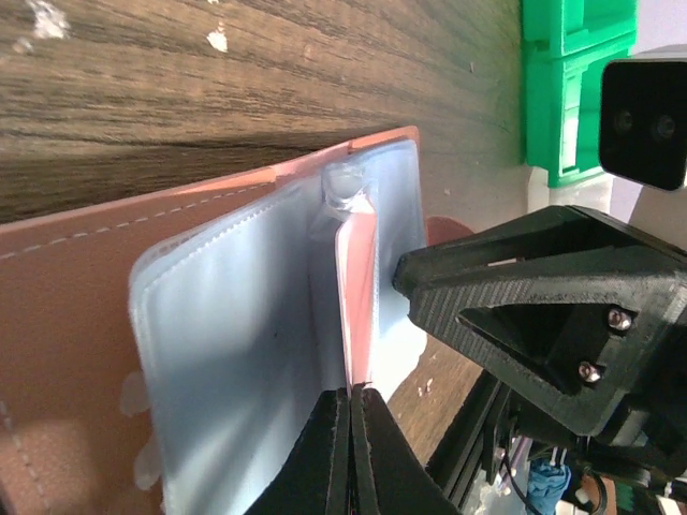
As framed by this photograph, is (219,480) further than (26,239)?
Yes

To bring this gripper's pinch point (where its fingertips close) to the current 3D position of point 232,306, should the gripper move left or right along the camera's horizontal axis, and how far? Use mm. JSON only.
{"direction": "left", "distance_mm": 25}

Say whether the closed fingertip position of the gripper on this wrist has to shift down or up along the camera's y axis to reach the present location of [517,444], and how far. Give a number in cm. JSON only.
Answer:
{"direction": "down", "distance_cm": 19.1}

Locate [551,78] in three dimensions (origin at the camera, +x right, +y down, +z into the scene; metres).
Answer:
(0.167, -0.149, 0.341)

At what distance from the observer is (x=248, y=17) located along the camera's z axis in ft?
0.307

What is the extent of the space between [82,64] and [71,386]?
0.169 feet

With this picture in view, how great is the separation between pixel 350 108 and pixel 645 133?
104 mm

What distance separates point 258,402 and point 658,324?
4.72 inches

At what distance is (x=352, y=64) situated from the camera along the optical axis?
132 millimetres

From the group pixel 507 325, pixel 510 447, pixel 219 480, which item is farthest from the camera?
pixel 510 447

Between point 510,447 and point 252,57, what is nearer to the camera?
point 252,57

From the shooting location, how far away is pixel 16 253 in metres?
0.060

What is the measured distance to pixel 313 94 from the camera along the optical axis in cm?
11.7

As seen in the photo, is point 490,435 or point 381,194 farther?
point 490,435

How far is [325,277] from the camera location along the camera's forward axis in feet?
0.366

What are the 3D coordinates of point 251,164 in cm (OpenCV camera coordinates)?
(-2.3, -2.3, 9.9)

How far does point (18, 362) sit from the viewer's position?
61mm

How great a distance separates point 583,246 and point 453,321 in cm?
7.2

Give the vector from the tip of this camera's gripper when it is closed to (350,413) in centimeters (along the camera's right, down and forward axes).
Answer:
(0.0, -0.6, -1.5)

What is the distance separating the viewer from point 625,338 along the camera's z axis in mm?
132

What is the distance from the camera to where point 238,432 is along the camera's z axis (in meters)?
0.093

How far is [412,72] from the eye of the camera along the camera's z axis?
0.560 feet

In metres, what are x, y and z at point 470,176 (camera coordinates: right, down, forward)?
(0.076, -0.052, 0.258)

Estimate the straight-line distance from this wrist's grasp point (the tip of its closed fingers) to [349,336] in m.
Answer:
0.022

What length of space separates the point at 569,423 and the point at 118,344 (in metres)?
0.142

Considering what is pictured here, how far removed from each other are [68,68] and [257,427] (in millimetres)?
80

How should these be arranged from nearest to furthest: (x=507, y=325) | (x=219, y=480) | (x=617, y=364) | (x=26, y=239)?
(x=26, y=239)
(x=219, y=480)
(x=617, y=364)
(x=507, y=325)
